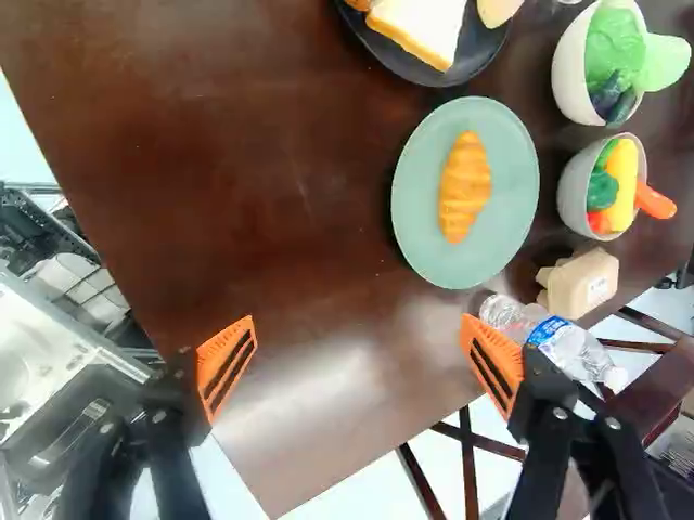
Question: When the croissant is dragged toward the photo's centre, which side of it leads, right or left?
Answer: Left.

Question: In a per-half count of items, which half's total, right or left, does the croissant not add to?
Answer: Left.

